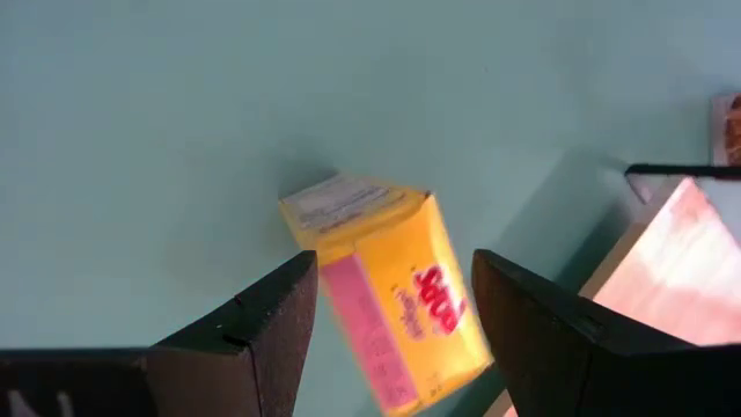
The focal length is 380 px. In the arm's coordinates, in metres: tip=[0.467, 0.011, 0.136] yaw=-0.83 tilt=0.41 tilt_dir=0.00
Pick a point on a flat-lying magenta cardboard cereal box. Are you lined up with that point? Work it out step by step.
Flat-lying magenta cardboard cereal box: at (368, 221)
Spot straight below the gripper: (390, 266)
Offset right in the picture: about -0.006 m
Offset up in the picture: about 0.015 m
Picture right, in the arm's axes = (cos(yaw), sin(yaw)) = (cos(-0.83), sin(-0.83)) = (0.675, -0.738)
Picture up, in the arm's axes = (-sin(yaw), cos(yaw)) = (0.738, 0.675)
Move = offset right * picture right + offset up * picture up = -0.006 * (0.675, -0.738) + 0.015 * (0.738, 0.675) = (0.007, 0.015) m
New position = tip + move = (0.467, 0.011) + (0.007, 0.015) = (0.474, 0.026) m
Length of the move = sqrt(0.007^2 + 0.015^2) = 0.017 m
Lined up (within 0.02 m)? 0.017 < 0.02, so yes
